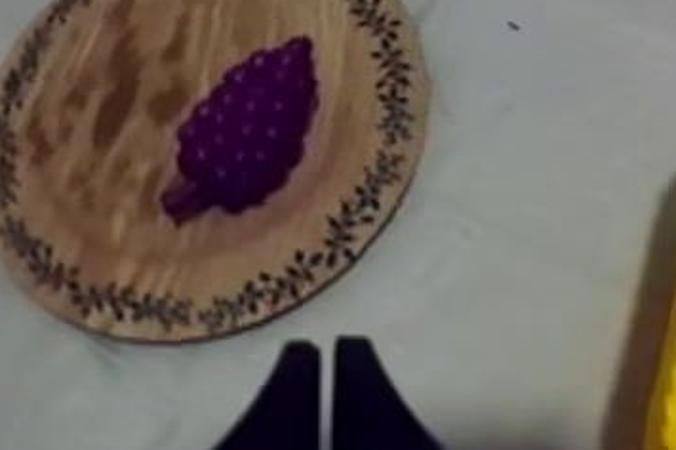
The grapes is roughly 6.3 cm across.
From one end to the other, the grapes is roughly 12.3 cm.
